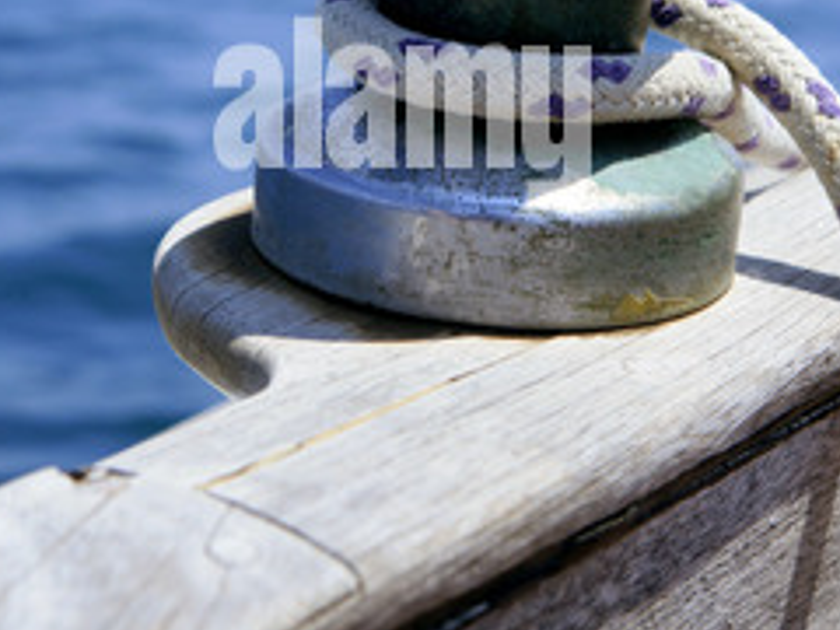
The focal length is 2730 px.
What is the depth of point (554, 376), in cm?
68.3
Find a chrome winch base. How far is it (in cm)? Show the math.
Pixel: (516, 232)
Endpoints: (253, 232), (736, 229)
Size in pixels = √((736 - 253)² + (232 - 229)²) = 483 px
Physical size ≈ 12.4 cm
Distance from the camera = focal length × physical size / size in pixels = 2730 × 12.4 / 483 = 70.1 cm
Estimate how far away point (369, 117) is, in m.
0.728
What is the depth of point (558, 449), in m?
0.643
